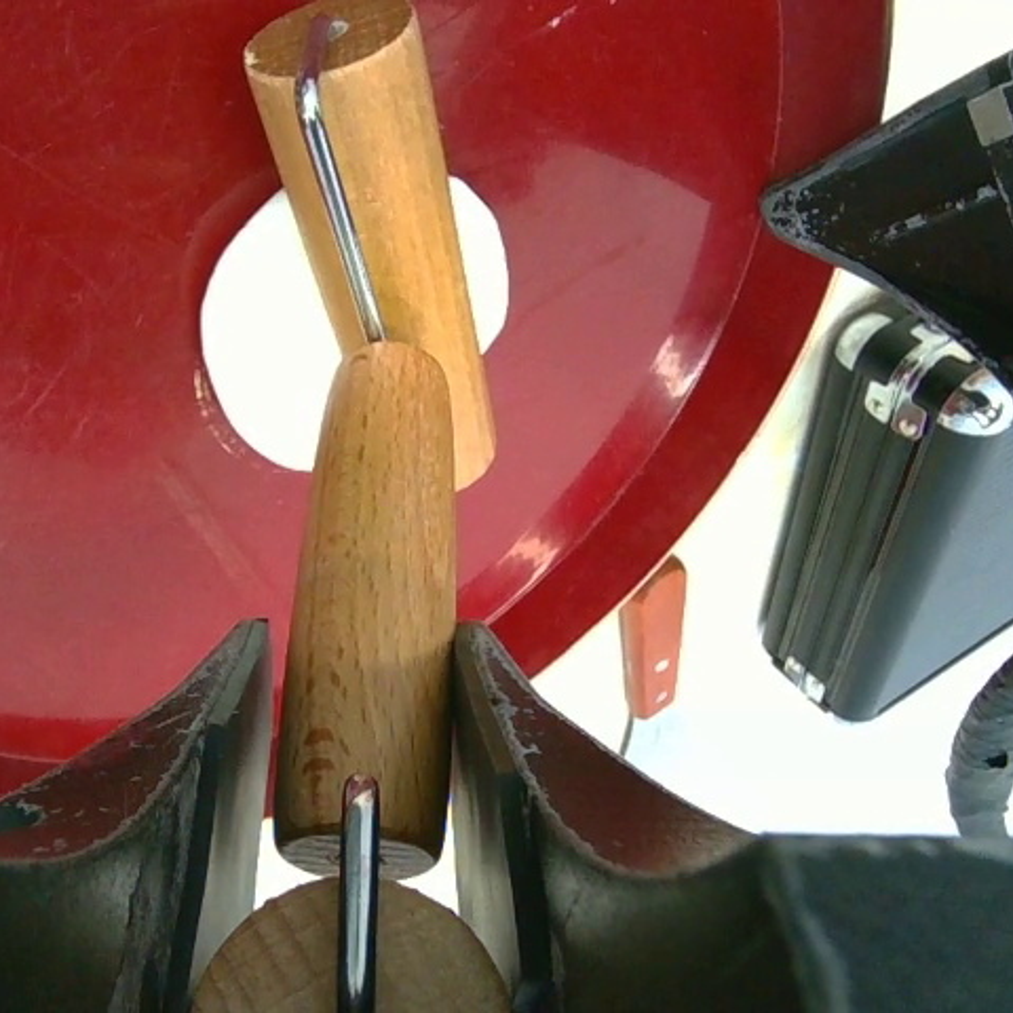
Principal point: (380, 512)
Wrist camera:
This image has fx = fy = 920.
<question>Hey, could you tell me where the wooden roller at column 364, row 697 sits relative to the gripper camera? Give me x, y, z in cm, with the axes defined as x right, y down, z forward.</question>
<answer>(-0.2, 2.2, 10.7)</answer>
